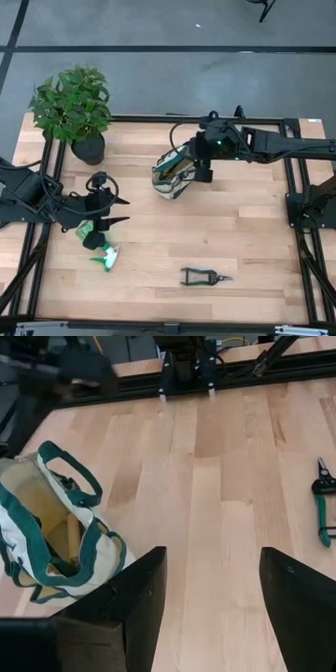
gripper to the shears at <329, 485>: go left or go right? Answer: Right.
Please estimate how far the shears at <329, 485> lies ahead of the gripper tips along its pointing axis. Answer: About 33.0cm.
